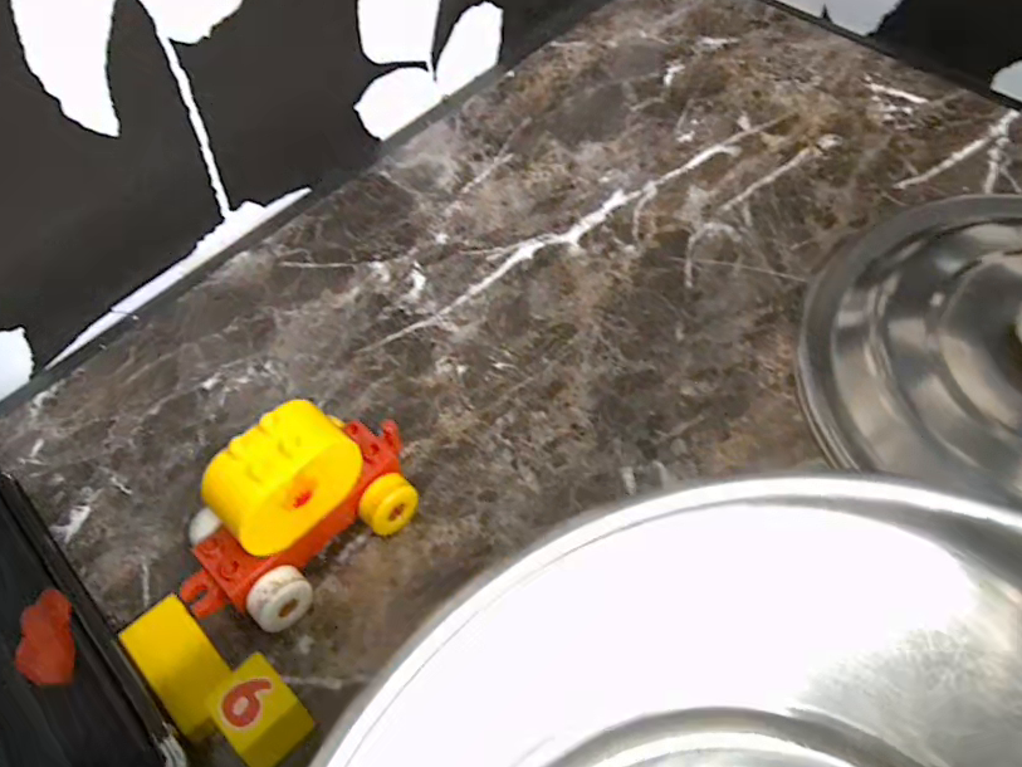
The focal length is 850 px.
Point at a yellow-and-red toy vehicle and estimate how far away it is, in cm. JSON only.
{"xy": [301, 475], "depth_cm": 36.1}
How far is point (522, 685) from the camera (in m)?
0.248
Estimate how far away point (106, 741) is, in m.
0.337
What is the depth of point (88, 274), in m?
0.500
